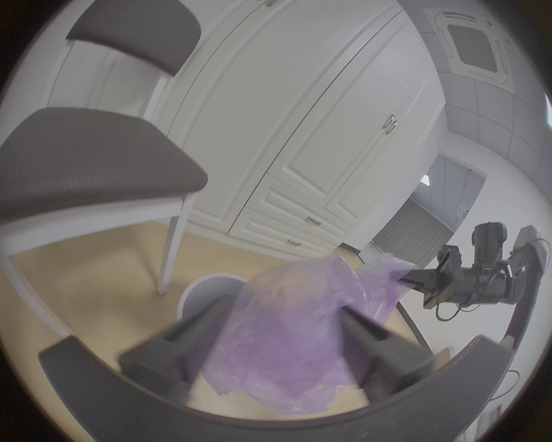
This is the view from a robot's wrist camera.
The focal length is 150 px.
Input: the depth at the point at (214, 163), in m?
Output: around 0.518 m
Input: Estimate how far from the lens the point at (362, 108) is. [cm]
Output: around 51.1 cm
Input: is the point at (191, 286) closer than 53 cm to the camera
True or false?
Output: true
